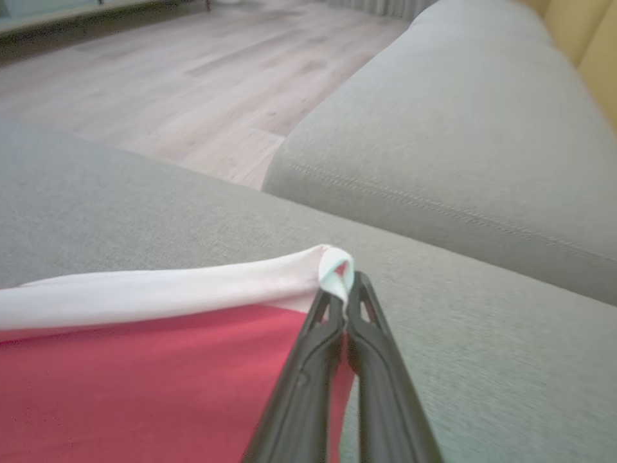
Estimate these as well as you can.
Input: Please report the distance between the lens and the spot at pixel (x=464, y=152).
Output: I'd say 0.412 m.
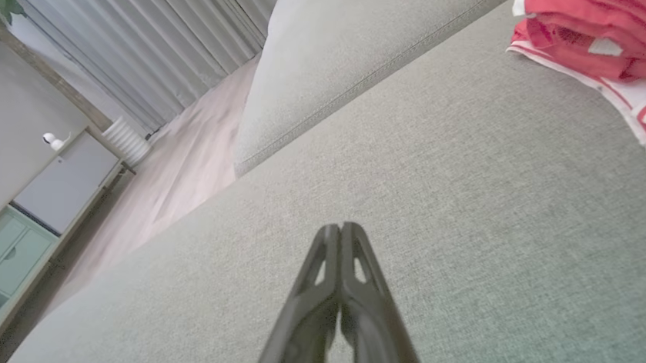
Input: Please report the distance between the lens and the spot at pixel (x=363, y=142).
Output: I'd say 0.322 m.
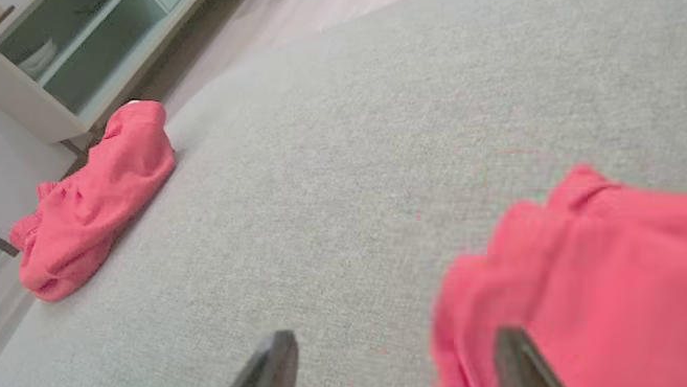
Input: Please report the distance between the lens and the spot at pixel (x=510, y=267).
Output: I'd say 0.126 m.
